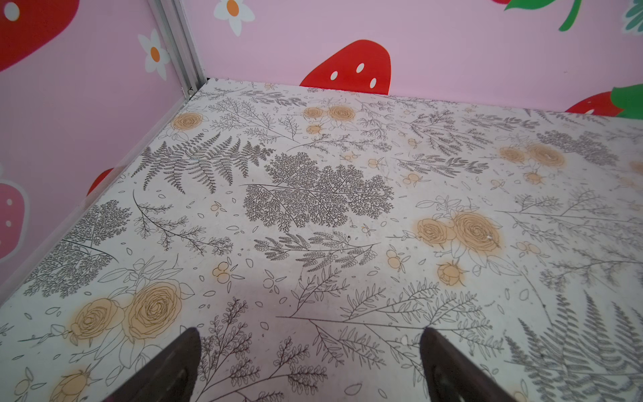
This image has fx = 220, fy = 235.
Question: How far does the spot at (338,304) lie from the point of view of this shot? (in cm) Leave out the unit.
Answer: 17.1

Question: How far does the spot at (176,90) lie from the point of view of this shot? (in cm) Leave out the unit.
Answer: 39.2

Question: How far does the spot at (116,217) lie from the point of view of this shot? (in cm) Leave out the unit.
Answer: 21.5

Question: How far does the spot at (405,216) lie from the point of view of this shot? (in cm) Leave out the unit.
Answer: 22.0

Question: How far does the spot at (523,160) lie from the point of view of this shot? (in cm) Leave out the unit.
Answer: 27.2

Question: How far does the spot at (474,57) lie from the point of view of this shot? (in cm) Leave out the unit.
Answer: 33.8

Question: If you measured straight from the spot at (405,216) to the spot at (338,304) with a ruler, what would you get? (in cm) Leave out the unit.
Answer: 10.6

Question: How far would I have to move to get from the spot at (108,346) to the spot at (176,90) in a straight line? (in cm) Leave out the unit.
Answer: 38.3

